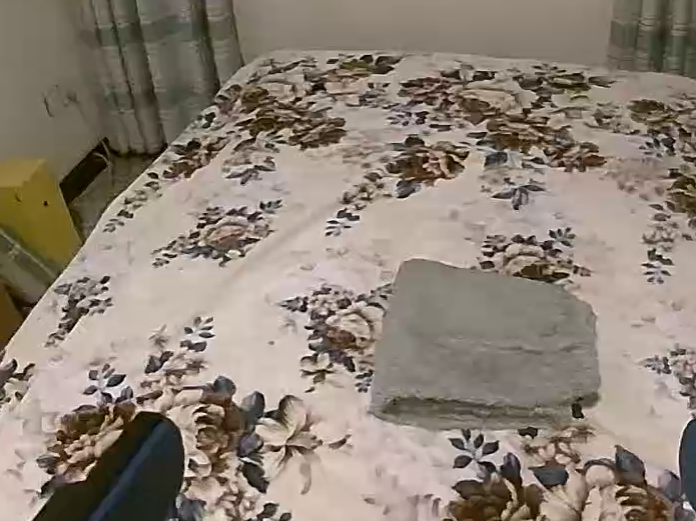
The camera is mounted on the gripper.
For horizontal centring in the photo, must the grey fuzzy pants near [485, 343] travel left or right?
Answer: left
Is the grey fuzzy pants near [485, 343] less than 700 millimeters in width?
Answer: yes
